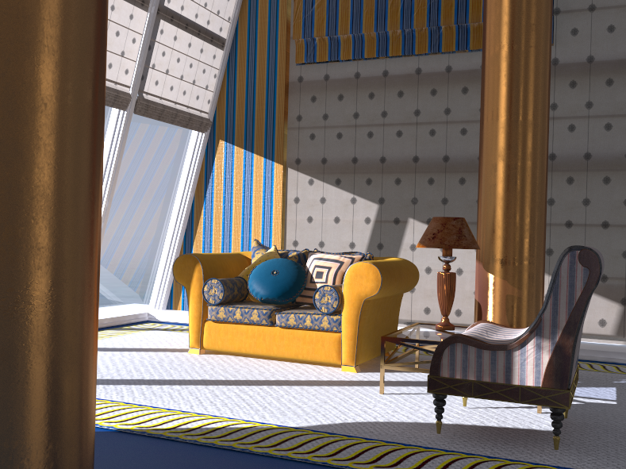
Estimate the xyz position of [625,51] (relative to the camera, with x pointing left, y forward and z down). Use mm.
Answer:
(-2853, 6476, -1666)

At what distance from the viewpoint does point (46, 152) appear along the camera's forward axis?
3.85 feet

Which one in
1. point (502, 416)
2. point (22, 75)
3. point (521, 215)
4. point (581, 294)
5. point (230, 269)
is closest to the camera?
point (22, 75)

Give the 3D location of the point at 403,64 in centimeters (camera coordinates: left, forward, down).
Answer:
(-93, 728, -175)

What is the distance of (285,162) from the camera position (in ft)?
25.6

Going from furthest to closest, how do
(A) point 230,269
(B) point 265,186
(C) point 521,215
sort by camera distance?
1. (B) point 265,186
2. (A) point 230,269
3. (C) point 521,215

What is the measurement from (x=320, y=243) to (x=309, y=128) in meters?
1.26

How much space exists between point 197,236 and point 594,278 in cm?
561

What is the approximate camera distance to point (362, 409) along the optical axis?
13.3ft

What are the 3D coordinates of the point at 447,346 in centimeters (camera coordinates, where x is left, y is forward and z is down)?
(-67, 348, 55)

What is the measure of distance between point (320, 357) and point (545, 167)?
217cm

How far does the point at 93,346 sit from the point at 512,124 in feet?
14.2

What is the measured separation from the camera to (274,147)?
780cm

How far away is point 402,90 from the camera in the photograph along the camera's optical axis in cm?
728

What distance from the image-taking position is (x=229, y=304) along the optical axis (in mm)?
5660

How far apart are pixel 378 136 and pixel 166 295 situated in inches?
122

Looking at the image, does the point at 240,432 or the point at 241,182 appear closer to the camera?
the point at 240,432

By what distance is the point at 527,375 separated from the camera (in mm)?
3342

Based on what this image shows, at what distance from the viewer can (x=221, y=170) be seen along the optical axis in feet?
26.5

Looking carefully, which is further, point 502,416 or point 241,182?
point 241,182

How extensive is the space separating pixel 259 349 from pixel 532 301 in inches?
81.8

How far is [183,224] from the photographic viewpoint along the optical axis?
817cm

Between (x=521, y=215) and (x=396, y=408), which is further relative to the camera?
(x=521, y=215)
